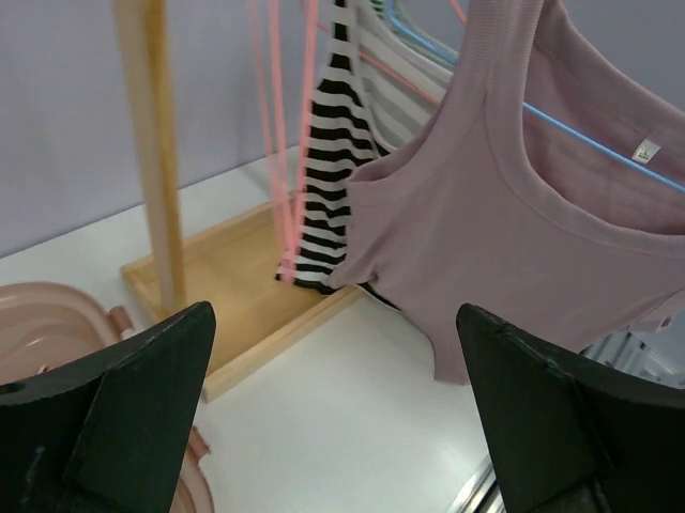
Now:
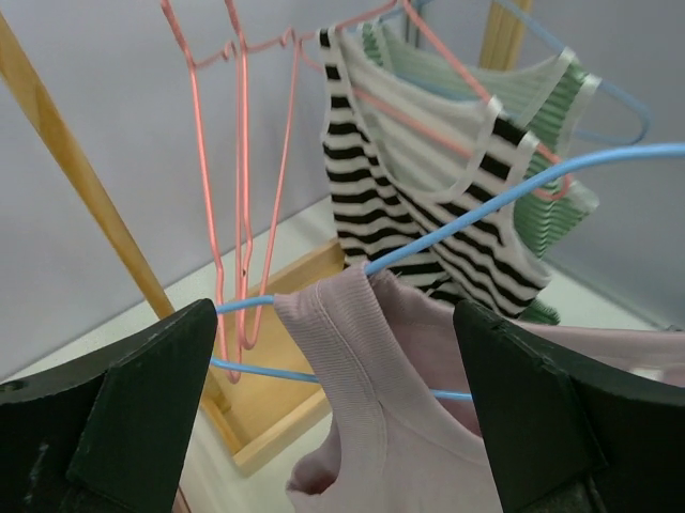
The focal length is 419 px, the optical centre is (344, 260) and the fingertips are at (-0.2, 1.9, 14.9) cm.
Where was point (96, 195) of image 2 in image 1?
[167, 95]
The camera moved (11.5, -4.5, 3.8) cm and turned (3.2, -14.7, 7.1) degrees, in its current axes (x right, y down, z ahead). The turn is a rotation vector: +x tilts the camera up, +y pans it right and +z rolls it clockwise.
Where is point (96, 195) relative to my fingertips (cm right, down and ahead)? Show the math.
In image 1: (167, 95)
Lens distortion: small
With the camera's turn undone = (167, 95) rotated by (-3.2, 14.7, -7.1) degrees = (270, 147)
Disparity in x = 270 - 96 = 174 px
Pixels from centre = 270 - 344 = -74 px
Depth = (focal length * move right - pixels from centre * move ahead) / disparity = (419 * 11.5 - (-74) * 3.8) / 174 = (4818.5 - (-281.2)) / 174 = 5099.7 / 174 = 29.3 cm
Right of the camera: about -17.5 cm
Down from the camera: about -4.6 cm
Offset = (right, down, depth) - fingertips = (-17.5, -4.6, 29.3) - (-0.2, 1.9, 14.9) = (-17.3, -6.5, 14.4) cm
Between the fingers? no
